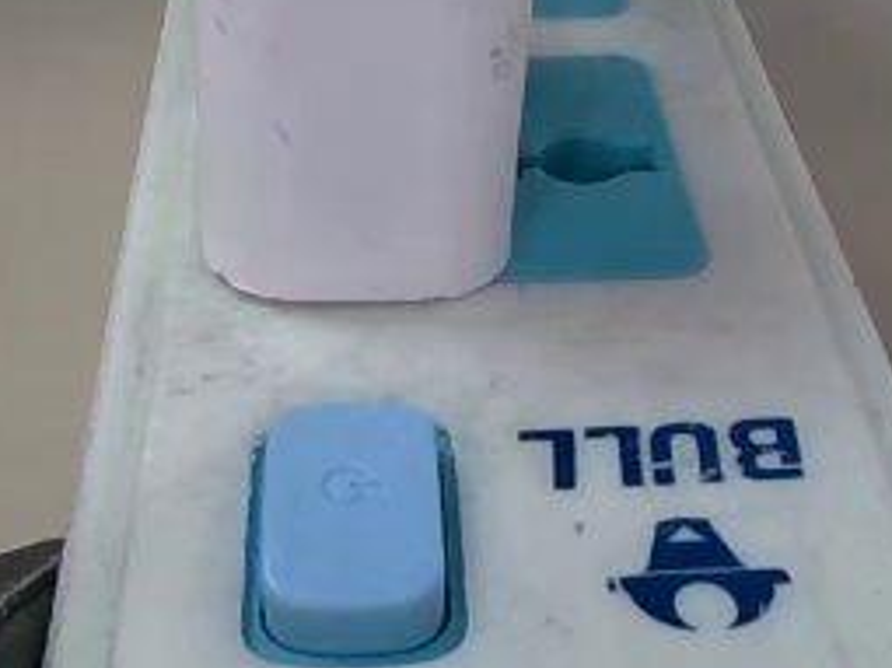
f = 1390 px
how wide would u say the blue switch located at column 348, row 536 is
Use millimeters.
12 millimeters.
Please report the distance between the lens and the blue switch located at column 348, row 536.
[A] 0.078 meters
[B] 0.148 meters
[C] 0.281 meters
[A] 0.078 meters
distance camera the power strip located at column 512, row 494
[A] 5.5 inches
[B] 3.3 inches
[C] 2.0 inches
[B] 3.3 inches
